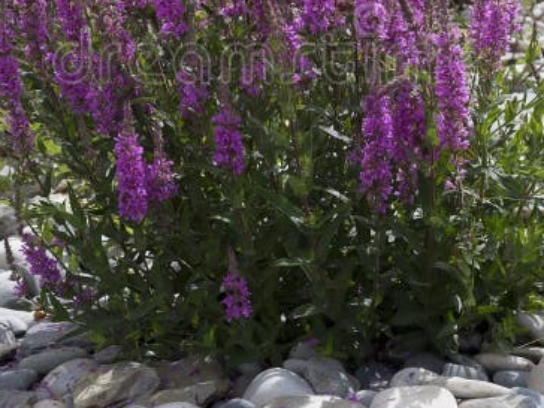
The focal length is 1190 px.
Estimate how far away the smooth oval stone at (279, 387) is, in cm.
269.3
